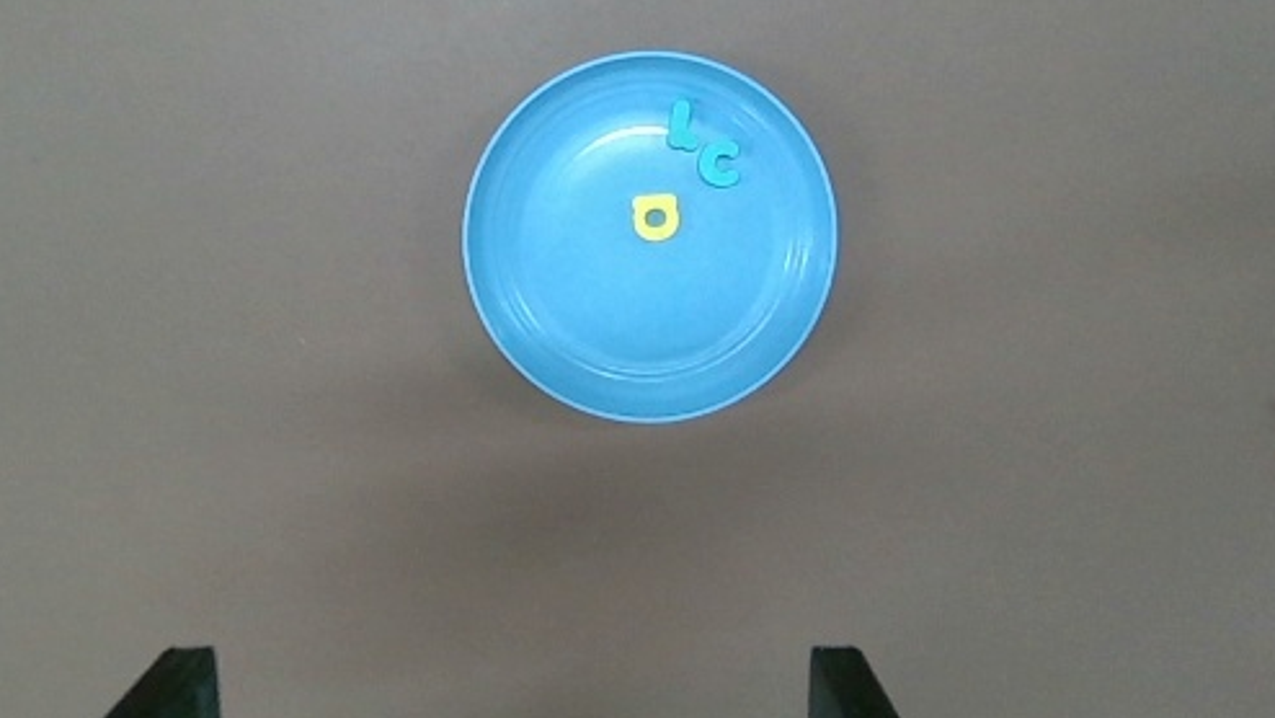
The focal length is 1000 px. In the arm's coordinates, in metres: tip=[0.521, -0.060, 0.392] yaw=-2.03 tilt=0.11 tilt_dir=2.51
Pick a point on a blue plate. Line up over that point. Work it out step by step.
Blue plate: pixel (574, 311)
Spot straight below the gripper: (576, 261)
Error right in the picture ≈ -0.002 m
Error up in the picture ≈ -0.028 m
Picture right, in the arm's axes = (cos(yaw), sin(yaw)) = (cos(-2.03), sin(-2.03)) = (-0.443, -0.896)
Picture up, in the arm's axes = (-sin(yaw), cos(yaw)) = (0.896, -0.443)
Move = error right · picture right + error up · picture up = -0.002 · (-0.443, -0.896) + (-0.028) · (0.896, -0.443) = (-0.024, 0.014) m
New position = tip + move = (0.521, -0.060) + (-0.024, 0.014) = (0.497, -0.046) m
Length of the move = √((-0.024)² + 0.014²) = 0.028 m
Lined up before the move (within 0.02 m)? 0.028 ≥ 0.02, so no
